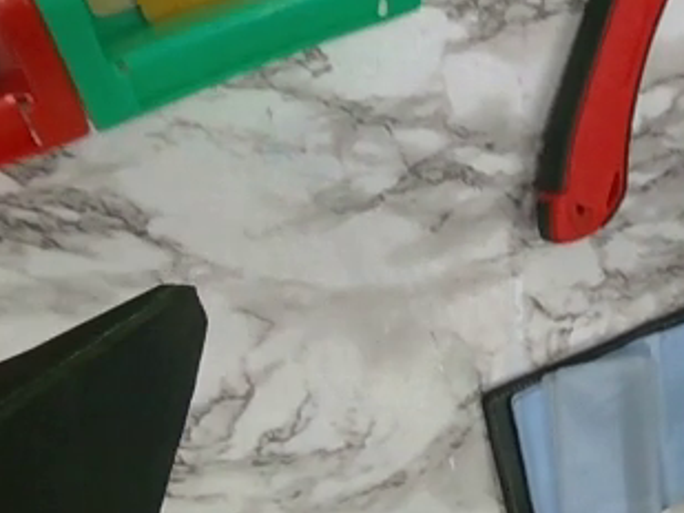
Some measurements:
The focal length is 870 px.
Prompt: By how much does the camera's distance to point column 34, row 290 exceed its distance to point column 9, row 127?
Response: approximately 51 millimeters

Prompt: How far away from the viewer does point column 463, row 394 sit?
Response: approximately 388 millimeters

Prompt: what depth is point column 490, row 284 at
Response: approximately 381 millimeters

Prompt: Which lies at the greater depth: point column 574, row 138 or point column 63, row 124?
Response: point column 574, row 138

